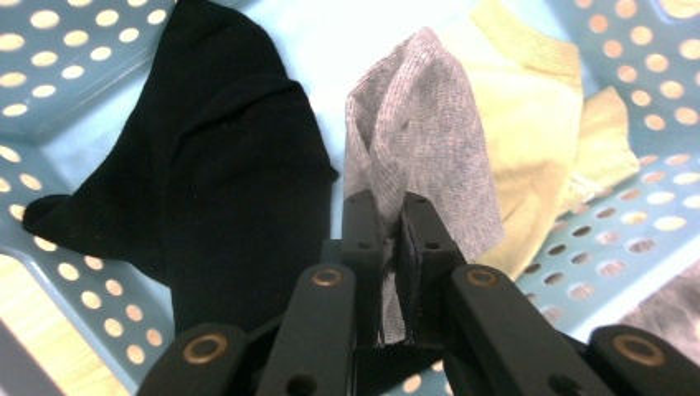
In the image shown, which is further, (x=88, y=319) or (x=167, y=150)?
(x=167, y=150)

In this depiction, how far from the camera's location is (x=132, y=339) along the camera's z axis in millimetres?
157

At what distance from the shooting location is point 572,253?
0.158 meters

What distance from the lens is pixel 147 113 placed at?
0.568 feet

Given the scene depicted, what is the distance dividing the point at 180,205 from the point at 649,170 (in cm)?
23.2

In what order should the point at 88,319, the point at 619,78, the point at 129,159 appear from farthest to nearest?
the point at 619,78 → the point at 129,159 → the point at 88,319

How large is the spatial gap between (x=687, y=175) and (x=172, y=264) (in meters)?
0.238

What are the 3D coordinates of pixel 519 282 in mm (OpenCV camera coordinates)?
(76, 38, 161)

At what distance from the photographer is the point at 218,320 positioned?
17.7 cm

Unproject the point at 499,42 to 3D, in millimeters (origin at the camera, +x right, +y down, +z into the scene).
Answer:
(80, -84, 191)

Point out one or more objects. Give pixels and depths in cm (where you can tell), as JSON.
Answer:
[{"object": "pale yellow sock", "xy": [545, 124], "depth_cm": 18.2}, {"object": "grey sock", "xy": [428, 141]}, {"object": "black sock", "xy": [213, 180], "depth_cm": 17.4}]

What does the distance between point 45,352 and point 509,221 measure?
0.810 ft

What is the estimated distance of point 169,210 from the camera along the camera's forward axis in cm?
17.1

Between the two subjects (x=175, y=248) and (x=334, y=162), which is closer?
(x=175, y=248)

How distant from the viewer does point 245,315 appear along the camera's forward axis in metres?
0.181

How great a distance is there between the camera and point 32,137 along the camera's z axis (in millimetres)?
175

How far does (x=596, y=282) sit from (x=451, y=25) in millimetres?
142

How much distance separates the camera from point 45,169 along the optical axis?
0.174 m
